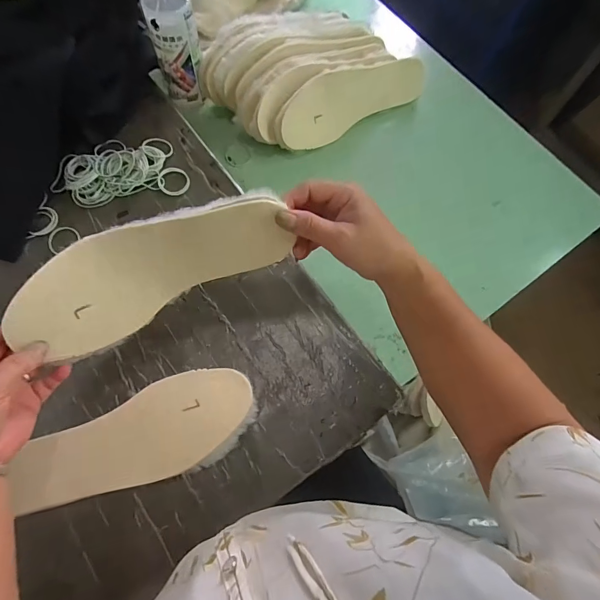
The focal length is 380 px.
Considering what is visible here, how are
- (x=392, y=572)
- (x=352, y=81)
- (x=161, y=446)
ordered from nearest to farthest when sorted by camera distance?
(x=392, y=572) → (x=161, y=446) → (x=352, y=81)

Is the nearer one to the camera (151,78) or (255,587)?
(255,587)

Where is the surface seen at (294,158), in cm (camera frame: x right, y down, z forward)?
(-0.9, -23.0, 61.5)

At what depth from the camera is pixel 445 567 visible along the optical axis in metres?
0.21

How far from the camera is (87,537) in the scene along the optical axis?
1.236ft

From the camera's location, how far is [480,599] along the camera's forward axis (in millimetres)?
186

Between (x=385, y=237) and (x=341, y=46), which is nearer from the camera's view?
(x=385, y=237)

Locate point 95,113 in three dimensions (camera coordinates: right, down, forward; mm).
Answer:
(-269, -246, 497)

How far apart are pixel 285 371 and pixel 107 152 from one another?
0.39m

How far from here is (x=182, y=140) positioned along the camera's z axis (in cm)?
54.8

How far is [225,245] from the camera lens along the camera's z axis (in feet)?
1.18

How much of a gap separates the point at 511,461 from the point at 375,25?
2.543 ft

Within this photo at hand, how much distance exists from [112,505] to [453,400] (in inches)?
14.16

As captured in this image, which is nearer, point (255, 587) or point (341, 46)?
point (255, 587)

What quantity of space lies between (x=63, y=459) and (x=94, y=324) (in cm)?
14.9

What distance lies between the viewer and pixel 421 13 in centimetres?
135.6

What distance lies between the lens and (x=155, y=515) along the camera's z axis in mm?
390

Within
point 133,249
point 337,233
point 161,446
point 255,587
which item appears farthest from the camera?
point 161,446

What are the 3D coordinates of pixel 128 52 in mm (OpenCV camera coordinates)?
(-260, -373, 571)

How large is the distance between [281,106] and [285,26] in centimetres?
14.8

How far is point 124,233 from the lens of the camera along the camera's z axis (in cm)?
35.4

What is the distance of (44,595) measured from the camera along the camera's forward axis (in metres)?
0.35

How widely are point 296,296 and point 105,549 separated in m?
0.33
